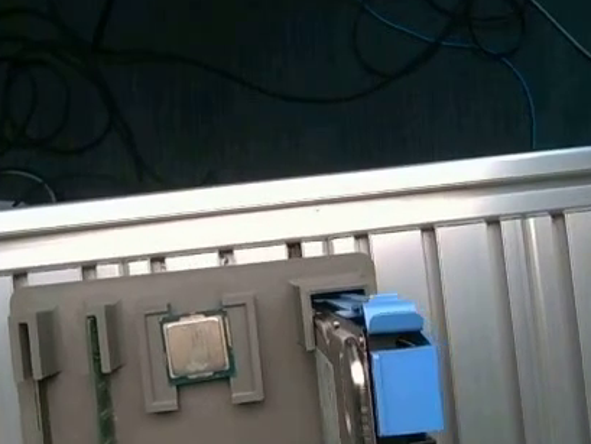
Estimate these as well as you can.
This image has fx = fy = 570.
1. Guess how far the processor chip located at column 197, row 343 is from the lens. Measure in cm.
The depth is 31.1 centimetres.
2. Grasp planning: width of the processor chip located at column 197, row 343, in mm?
About 35 millimetres, judging by the image.
